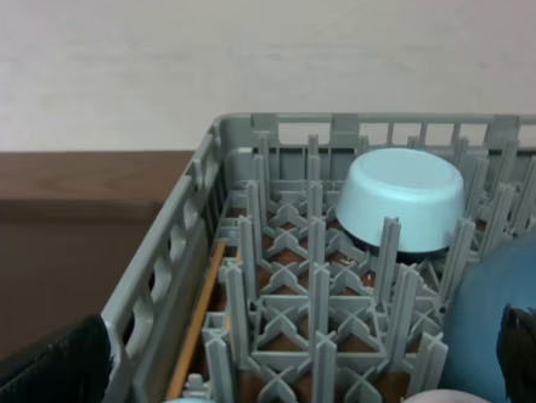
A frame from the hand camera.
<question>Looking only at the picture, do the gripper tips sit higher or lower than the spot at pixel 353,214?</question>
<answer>lower</answer>
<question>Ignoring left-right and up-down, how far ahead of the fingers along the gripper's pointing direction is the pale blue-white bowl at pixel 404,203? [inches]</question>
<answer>about 8.2 inches</answer>
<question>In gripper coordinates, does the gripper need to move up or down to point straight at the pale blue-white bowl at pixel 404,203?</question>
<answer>down</answer>
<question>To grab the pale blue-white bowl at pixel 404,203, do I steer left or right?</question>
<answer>right</answer>
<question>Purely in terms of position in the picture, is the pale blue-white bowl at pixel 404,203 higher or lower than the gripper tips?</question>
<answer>higher</answer>
